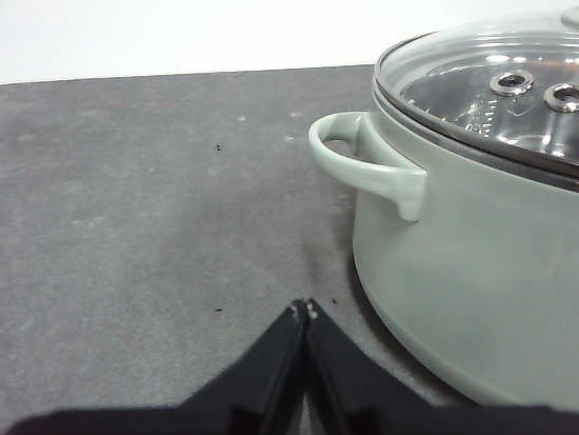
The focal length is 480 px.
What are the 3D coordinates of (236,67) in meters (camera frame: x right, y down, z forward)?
(-0.083, -0.233, 0.749)

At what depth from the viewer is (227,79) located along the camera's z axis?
711 mm

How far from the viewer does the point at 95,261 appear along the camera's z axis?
13.70 inches

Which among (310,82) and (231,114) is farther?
(310,82)

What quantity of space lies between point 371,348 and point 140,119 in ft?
1.41

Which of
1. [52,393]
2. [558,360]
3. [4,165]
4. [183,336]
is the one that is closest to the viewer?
[558,360]

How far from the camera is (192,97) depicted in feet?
2.12

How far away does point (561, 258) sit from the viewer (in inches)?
6.53

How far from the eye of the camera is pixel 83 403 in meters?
0.25

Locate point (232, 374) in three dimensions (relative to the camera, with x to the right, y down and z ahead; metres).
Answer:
(-0.011, 0.030, 0.090)

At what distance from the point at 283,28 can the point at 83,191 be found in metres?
0.43

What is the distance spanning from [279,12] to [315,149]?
1.880ft

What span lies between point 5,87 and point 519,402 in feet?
2.47

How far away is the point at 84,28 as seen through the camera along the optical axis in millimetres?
690

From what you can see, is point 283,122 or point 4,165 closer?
point 4,165

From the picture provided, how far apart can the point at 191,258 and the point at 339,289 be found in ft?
0.36

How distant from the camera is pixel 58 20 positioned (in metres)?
0.68

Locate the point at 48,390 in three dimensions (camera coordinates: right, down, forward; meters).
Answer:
(-0.126, 0.091, 0.256)

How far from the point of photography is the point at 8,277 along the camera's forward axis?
1.103ft

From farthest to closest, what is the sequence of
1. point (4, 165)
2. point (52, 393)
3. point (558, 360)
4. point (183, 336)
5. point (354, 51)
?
point (354, 51), point (4, 165), point (183, 336), point (52, 393), point (558, 360)

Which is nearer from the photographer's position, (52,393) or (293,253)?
(52,393)

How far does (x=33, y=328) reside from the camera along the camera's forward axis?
0.29 m

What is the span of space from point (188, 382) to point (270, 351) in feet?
0.58
